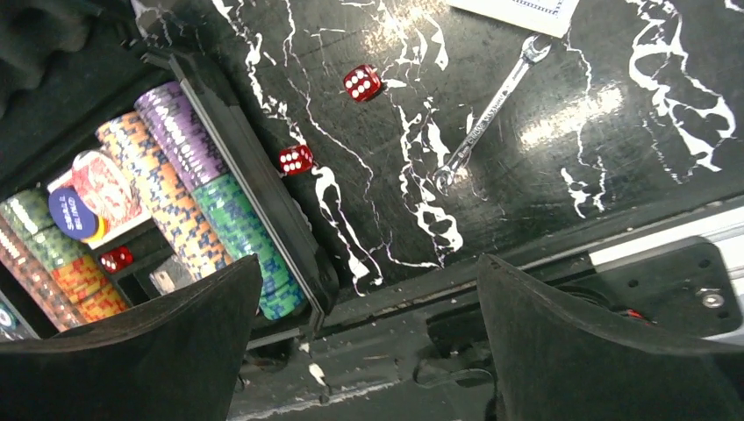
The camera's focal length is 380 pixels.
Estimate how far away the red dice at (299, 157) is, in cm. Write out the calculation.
Actual span ~ 2.4 cm
Edges: (279, 163), (312, 155)
Apparent span = sqrt((312 - 279)**2 + (163 - 155)**2) = 34 px
Distance from the camera = focal length * actual span / apparent span = 380 * 2.4 / 34 = 26.8 cm
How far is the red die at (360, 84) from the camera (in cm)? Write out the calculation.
Actual span ~ 2.1 cm
Edges: (350, 95), (374, 71)
Apparent span = sqrt((374 - 350)**2 + (95 - 71)**2) = 34 px
Distance from the camera = focal length * actual span / apparent span = 380 * 2.1 / 34 = 23.5 cm
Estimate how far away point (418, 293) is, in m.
0.304
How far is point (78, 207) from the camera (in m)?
0.315
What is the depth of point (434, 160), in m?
0.260
